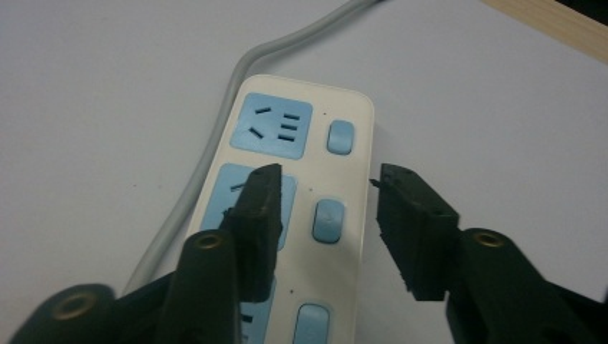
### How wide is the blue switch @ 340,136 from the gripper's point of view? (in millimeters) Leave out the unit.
11

